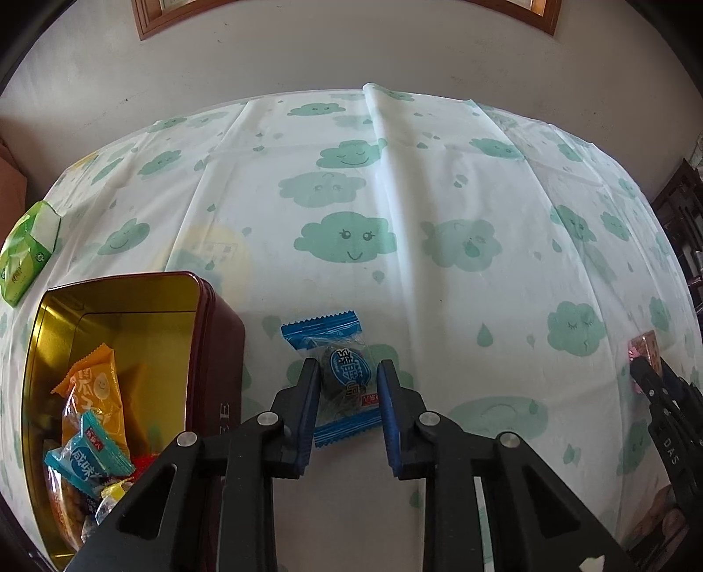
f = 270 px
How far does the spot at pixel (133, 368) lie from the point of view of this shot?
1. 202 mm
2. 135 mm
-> 2.
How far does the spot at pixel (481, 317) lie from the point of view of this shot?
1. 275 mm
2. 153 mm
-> 2.
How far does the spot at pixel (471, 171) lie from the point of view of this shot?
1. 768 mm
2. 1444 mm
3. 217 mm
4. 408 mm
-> 3.
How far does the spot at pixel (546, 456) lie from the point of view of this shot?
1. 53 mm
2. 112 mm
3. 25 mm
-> 2.
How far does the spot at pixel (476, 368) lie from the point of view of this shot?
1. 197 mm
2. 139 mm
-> 2.
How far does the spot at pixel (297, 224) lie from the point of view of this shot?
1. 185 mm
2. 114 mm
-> 1.
